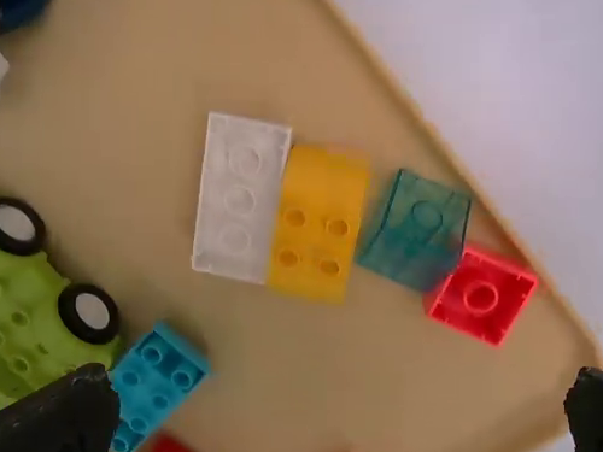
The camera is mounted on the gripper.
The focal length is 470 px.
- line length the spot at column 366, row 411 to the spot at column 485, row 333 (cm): 7.5
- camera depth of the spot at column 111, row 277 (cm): 22.1
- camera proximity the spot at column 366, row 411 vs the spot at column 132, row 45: spot at column 132, row 45
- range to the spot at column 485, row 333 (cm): 18.1
